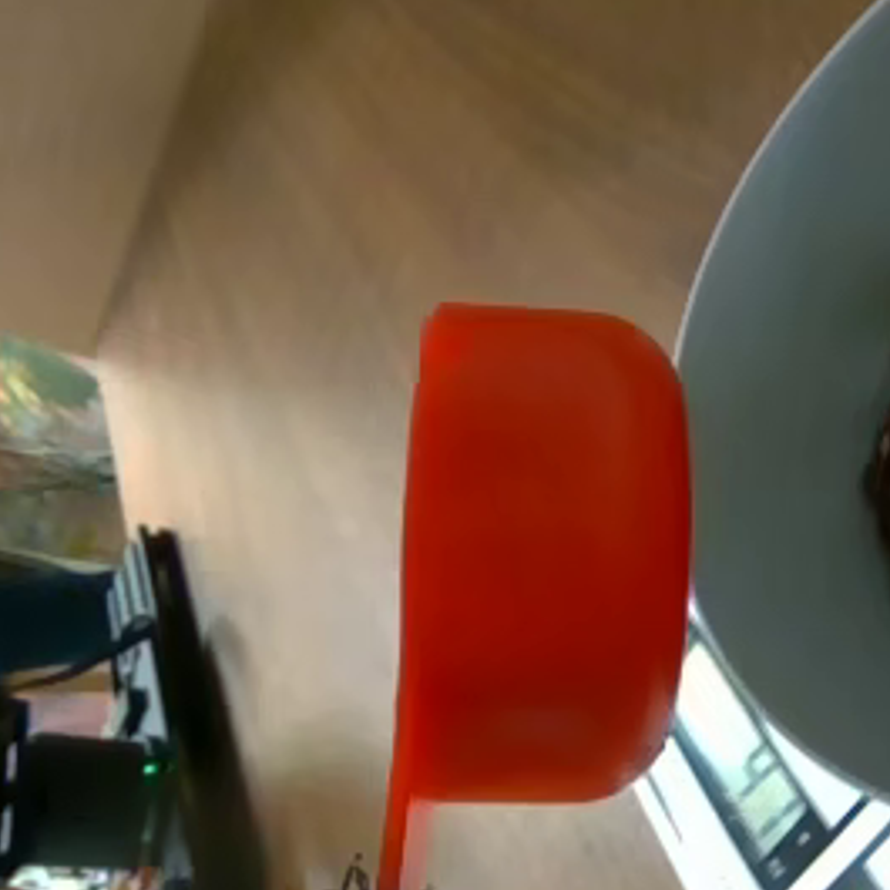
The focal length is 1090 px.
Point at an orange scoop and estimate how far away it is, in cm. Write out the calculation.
Location: (549, 421)
Edges: (405, 612), (683, 631)
Size in pixels = √((683 - 405)² + (631 - 612)²) = 279 px
Physical size ≈ 2.5 cm
Depth = focal length · physical size / size in pixels = 1090 · 2.5 / 279 = 9.8 cm
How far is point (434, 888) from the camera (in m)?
0.362
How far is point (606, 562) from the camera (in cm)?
9.9
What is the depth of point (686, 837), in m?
0.253
